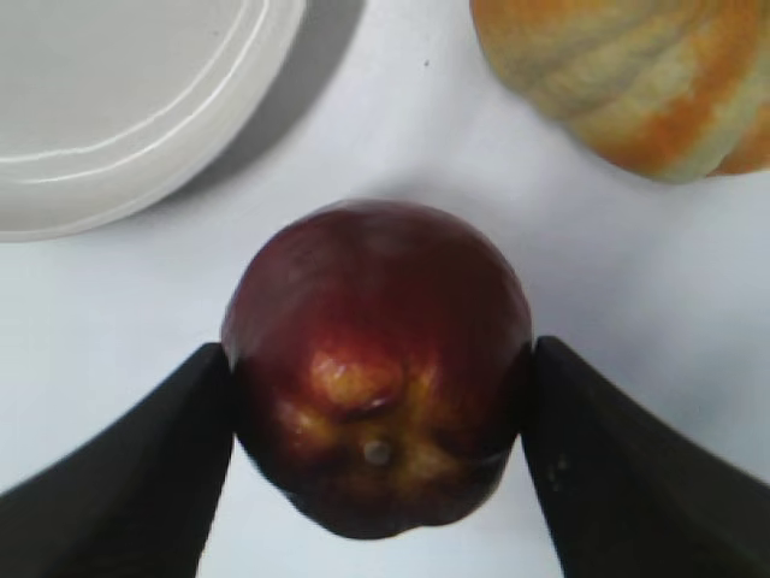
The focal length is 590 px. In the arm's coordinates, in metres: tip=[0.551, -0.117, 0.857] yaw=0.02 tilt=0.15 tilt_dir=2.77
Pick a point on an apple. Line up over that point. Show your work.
Apple: pixel (375, 367)
Spot straight below the gripper: (382, 391)
Offset right in the picture ~ 0.001 m
Offset up in the picture ~ 0.017 m
Picture right, in the arm's axes = (cos(yaw), sin(yaw)) = (cos(0.02), sin(0.02)) = (1.000, 0.020)
Picture up, in the arm's axes = (-sin(yaw), cos(yaw)) = (-0.020, 1.000)
Move = offset right * picture right + offset up * picture up = 0.001 * (1.000, 0.020) + 0.017 * (-0.020, 1.000) = (0.001, 0.017) m
New position = tip + move = (0.551, -0.117) + (0.001, 0.017) = (0.552, -0.100) m
Distance to move = sqrt(0.001**2 + 0.017**2) = 0.017 m
Lined up before moving (within 0.02 m)? 0.017 < 0.02, so yes
